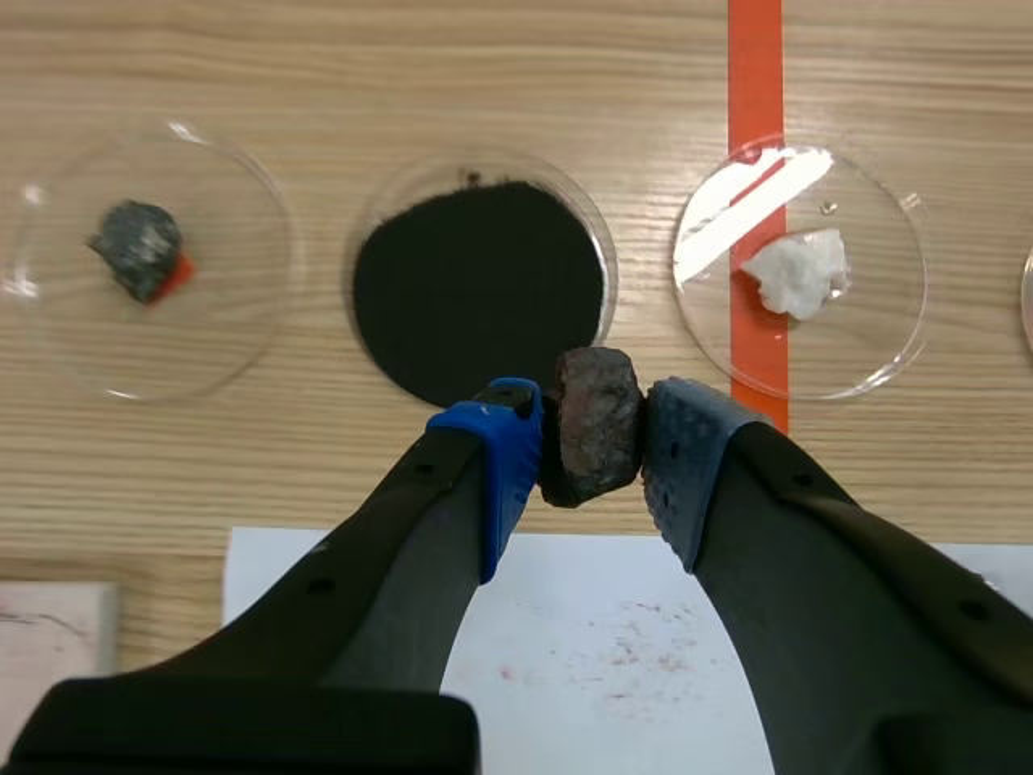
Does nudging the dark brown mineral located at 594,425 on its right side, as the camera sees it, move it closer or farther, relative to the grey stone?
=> Closer.
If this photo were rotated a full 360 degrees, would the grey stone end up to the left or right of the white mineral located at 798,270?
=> Left.
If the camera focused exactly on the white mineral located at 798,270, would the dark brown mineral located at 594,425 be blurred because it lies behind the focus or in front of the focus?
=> In front of the focus.
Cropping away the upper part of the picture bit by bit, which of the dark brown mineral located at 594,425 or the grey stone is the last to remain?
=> The dark brown mineral.
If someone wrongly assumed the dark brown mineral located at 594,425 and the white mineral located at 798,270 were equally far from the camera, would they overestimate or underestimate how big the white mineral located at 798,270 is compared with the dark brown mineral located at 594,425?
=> Underestimate.
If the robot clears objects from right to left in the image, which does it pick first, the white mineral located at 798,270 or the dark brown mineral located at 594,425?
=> The white mineral.
